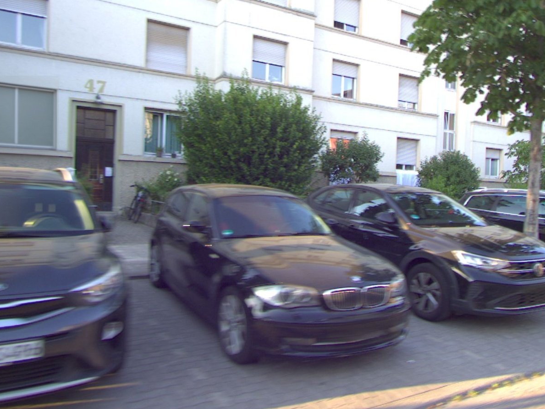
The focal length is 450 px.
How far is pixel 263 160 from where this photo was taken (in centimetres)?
1311

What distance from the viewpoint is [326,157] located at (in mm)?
18397

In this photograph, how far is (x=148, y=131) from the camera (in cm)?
1676

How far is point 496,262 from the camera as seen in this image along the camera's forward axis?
485cm

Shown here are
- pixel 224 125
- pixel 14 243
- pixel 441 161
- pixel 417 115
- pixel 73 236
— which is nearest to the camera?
pixel 14 243

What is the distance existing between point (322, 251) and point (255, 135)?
9365 millimetres

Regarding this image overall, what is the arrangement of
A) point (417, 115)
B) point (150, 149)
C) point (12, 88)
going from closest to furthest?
point (12, 88) → point (150, 149) → point (417, 115)

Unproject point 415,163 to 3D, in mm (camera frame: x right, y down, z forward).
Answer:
(7339, -2049, 23127)

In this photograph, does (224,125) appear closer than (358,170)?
Yes

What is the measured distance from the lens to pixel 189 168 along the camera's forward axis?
16.5 m

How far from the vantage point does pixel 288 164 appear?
13365mm

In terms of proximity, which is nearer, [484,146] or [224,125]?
[224,125]

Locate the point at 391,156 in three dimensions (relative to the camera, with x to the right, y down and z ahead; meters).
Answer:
(5.85, -2.29, 22.16)

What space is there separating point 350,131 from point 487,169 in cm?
1051

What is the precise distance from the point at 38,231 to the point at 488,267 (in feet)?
14.1

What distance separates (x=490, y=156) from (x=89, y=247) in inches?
1089

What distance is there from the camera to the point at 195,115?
13.7m

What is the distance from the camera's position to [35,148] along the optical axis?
559 inches

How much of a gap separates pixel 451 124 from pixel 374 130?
6.21 meters

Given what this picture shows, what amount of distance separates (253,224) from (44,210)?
8.30 feet

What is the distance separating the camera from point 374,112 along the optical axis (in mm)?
21508

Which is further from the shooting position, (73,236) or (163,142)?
(163,142)

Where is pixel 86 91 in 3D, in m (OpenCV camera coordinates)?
(-6.22, -3.61, 14.90)
